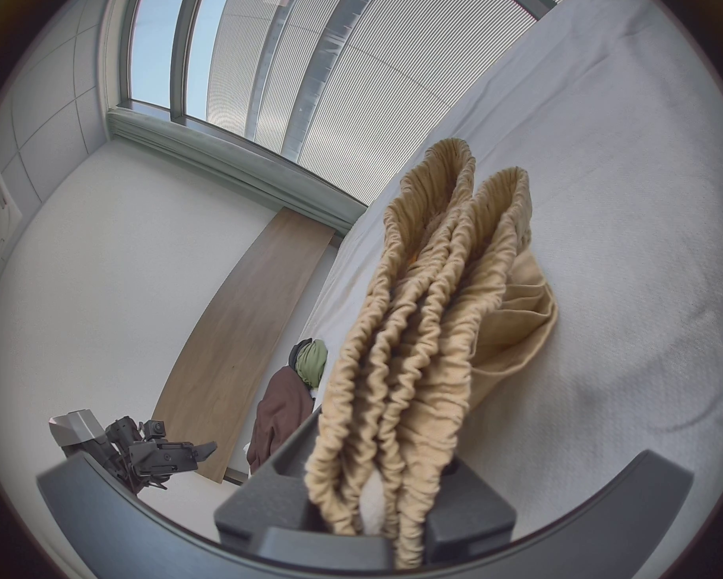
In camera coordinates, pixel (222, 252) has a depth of 104.0 cm.
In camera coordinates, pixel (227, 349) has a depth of 81.0 cm.
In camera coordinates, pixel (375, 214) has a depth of 78.8 cm.
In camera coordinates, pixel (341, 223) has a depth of 125.6 cm.
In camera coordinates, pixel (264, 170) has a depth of 102.9 cm.
